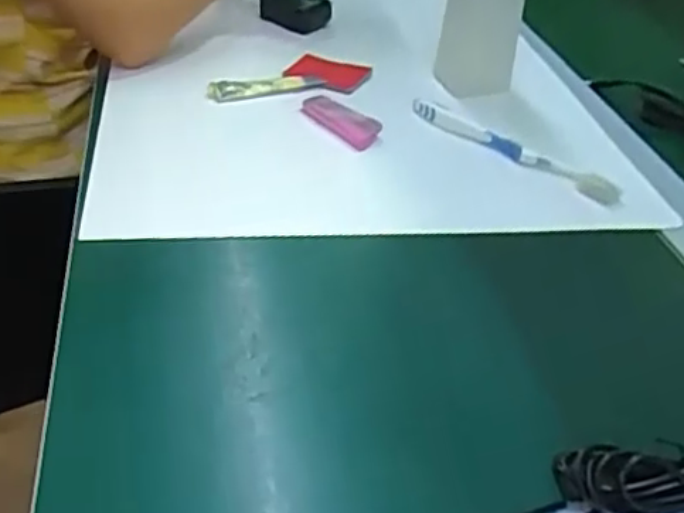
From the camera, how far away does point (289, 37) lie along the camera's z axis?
0.848m

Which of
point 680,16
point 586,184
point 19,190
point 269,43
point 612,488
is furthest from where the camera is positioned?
point 680,16

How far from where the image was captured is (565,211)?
2.080 feet

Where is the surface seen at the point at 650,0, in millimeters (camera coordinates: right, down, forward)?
(481, -414, 1399)

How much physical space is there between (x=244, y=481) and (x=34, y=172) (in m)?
0.540

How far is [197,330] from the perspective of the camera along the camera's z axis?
0.477 m

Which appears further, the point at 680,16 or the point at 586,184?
the point at 680,16

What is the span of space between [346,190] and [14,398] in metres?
0.454

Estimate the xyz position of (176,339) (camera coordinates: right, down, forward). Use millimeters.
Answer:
(-101, 49, 470)

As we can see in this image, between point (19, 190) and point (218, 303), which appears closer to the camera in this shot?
point (218, 303)

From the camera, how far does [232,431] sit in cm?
41.7

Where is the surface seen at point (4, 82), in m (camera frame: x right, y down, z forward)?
(-0.342, -0.176, 0.763)

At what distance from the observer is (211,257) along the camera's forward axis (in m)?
0.535

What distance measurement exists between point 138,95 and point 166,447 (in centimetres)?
41.1

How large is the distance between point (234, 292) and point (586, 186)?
0.278 meters

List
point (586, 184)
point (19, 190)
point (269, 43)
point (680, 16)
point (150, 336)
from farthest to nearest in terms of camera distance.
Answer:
point (680, 16) > point (269, 43) > point (19, 190) > point (586, 184) > point (150, 336)

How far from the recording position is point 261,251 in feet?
1.775

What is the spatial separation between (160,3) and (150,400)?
1.481 ft

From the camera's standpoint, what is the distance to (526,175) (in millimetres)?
661

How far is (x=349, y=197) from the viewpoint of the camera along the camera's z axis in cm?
74.9

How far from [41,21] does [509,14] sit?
43.9 cm

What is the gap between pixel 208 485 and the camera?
0.389m

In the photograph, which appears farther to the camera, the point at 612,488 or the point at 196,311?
the point at 196,311
